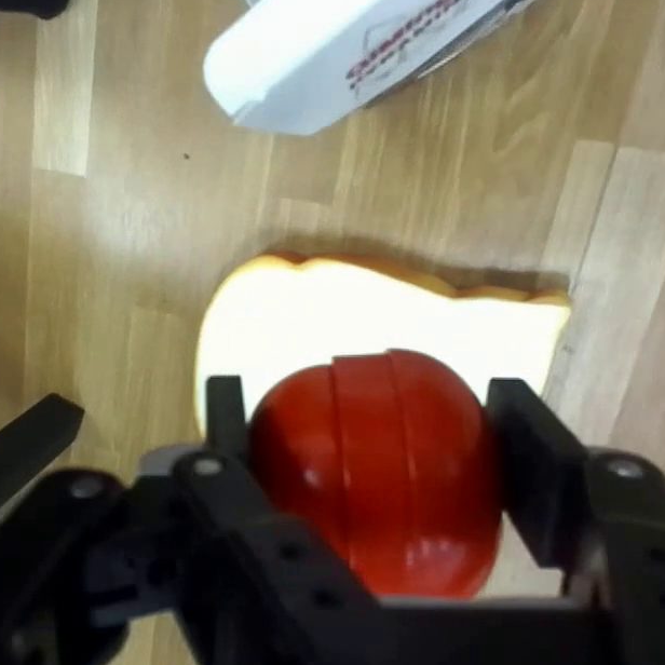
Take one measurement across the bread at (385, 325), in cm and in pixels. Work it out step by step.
Actual span ≈ 13.7 cm
Opposite edges: (197, 345), (569, 307)
Apparent span = √((569 - 197)² + (345 - 307)²) = 374 px
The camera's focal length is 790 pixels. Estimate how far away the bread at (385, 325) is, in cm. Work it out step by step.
Distance from the camera = focal length × actual span / apparent span = 790 × 13.7 / 374 = 28.9 cm
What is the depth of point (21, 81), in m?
0.333
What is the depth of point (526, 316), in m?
0.273
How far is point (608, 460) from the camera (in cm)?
12.6
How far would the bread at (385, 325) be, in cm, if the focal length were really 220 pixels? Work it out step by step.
Distance from the camera = focal length × actual span / apparent span = 220 × 13.7 / 374 = 8.1 cm
